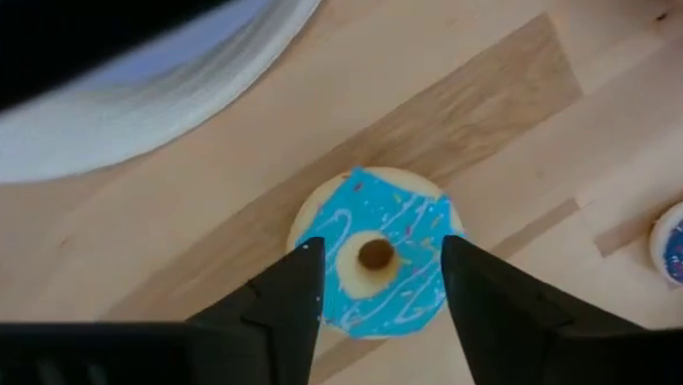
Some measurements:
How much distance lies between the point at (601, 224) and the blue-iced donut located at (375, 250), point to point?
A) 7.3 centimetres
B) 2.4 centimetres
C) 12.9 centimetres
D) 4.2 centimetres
C
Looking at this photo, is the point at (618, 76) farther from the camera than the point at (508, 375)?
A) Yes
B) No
A
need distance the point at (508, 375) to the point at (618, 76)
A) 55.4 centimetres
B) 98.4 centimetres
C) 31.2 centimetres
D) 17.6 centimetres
D
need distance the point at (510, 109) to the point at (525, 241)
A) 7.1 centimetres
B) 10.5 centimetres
A
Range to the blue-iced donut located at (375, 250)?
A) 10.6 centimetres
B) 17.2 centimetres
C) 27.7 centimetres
B
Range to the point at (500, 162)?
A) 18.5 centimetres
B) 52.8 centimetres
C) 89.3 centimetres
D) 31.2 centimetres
A
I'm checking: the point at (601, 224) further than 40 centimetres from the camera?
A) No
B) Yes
A
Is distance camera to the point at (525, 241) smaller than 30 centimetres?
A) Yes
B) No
A
